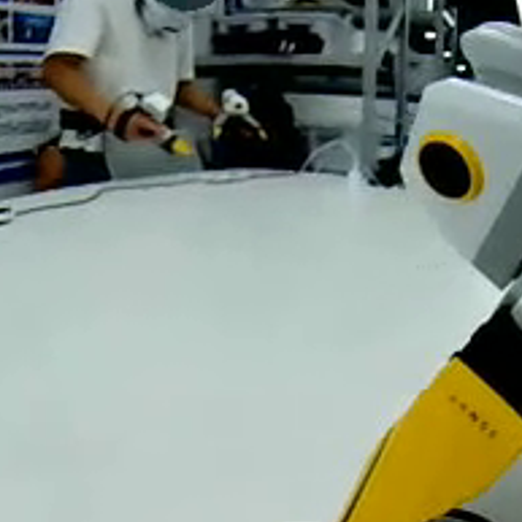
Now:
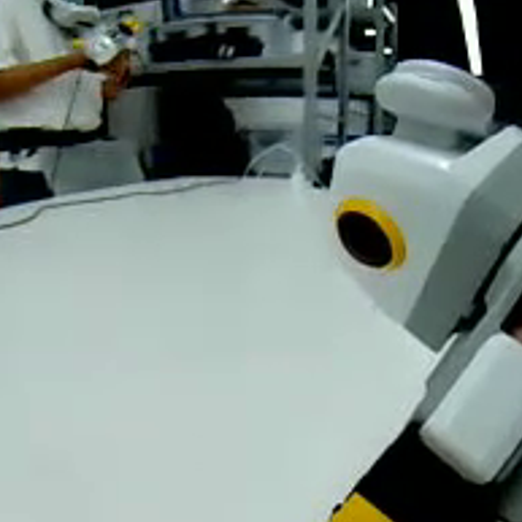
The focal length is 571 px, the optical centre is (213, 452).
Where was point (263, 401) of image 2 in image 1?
[312, 365]
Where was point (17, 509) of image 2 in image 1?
[87, 437]
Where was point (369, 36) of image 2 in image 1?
[429, 39]
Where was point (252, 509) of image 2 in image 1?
[299, 449]
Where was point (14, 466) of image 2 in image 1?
[84, 403]
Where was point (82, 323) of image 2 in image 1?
[146, 291]
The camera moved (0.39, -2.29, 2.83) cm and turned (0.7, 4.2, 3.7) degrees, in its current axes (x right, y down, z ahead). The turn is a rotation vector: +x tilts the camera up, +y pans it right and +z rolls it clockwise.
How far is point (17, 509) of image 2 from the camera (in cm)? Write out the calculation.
Match in image 1: (87, 437)
Lens distortion: too large to triangulate
Depth by eye ≈ 22.6 cm
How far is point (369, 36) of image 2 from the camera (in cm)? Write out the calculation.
Match in image 1: (429, 39)
Lens distortion: too large to triangulate
Depth by eye ≈ 273.9 cm
